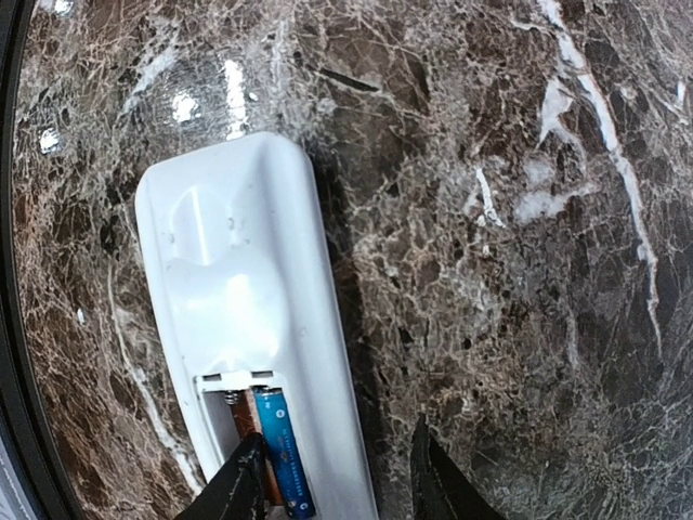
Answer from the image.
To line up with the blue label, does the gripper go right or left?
left
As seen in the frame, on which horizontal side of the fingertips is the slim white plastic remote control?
left
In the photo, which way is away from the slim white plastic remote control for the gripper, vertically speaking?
down
